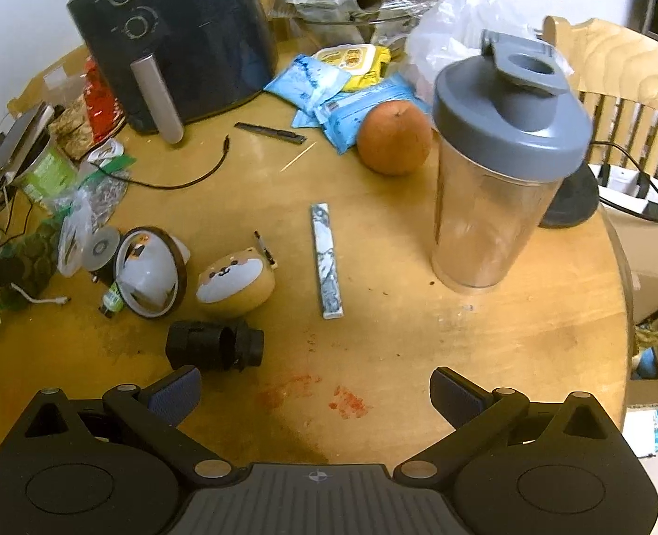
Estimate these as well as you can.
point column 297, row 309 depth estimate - 302 millimeters
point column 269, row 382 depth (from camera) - 271 millimeters
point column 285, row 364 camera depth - 278 millimeters
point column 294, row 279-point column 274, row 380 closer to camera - point column 274, row 380
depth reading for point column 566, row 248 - 291 millimeters
